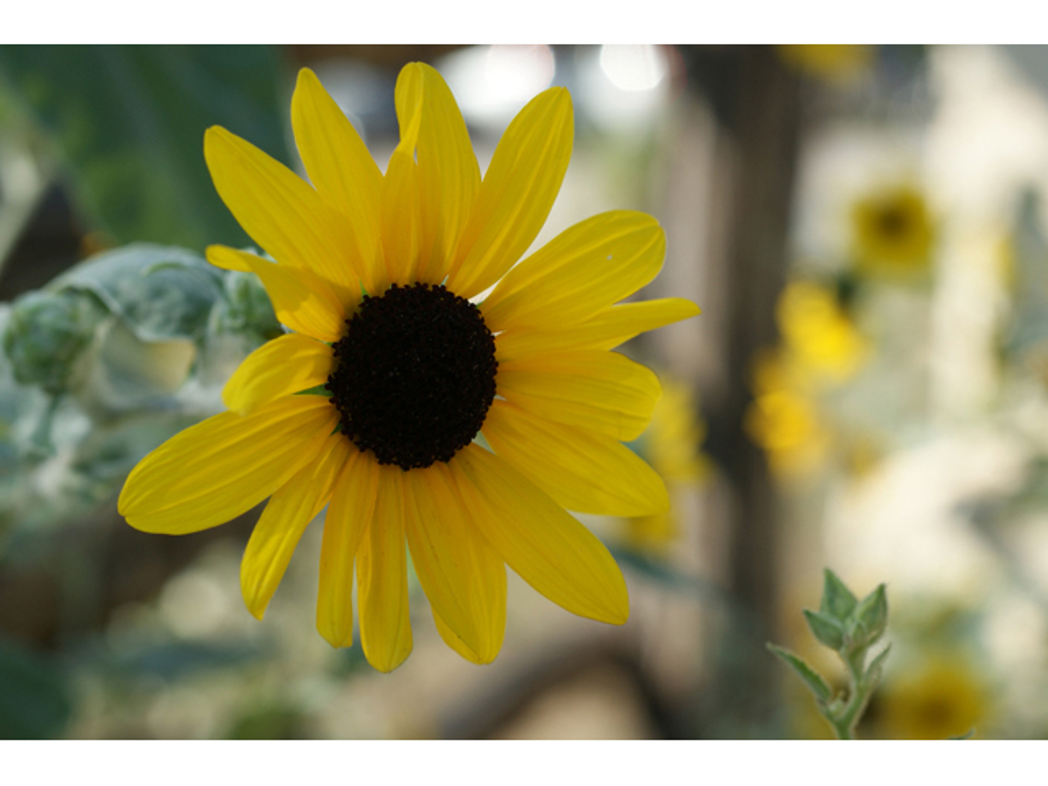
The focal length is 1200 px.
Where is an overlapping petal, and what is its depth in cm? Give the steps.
Location: (339, 169)
Endpoints: (302, 69), (374, 290)
Size in the image = sqrt((374 - 302)**2 + (290 - 69)**2) = 232 px
Actual size ~ 3.2 cm
Distance from the camera = focal length * actual size / size in the image = 1200 * 3.2 / 232 = 16.6 cm
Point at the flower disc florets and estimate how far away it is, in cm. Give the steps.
Location: (413, 375)
Endpoints: (395, 464), (434, 285)
Size in the image = sqrt((434 - 395)**2 + (464 - 285)**2) = 183 px
Actual size ~ 2.8 cm
Distance from the camera = focal length * actual size / size in the image = 1200 * 2.8 / 183 = 18.4 cm
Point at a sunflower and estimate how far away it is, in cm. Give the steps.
Location: (424, 374)
Endpoints: (390, 668), (439, 79)
Size in the image = sqrt((439 - 390)**2 + (668 - 79)**2) = 591 px
Actual size ~ 9.0 cm
Distance from the camera = focal length * actual size / size in the image = 1200 * 9.0 / 591 = 18.3 cm
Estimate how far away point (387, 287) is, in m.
0.185
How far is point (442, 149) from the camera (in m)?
0.177
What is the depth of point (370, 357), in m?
0.181
